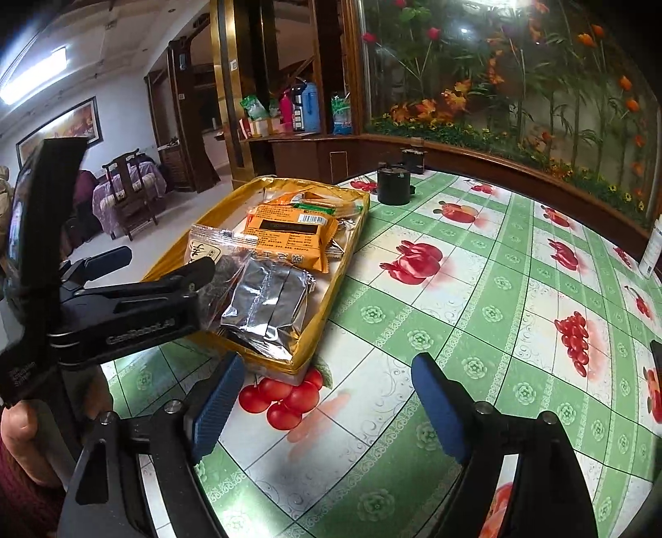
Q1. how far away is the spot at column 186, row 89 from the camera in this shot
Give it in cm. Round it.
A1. 234

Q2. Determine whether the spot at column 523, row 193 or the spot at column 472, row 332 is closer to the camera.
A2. spot at column 472, row 332

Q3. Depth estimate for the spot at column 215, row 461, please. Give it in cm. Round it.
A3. 13

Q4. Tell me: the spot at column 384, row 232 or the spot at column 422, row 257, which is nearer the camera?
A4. spot at column 422, row 257

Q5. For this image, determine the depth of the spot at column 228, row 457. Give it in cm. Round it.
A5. 13

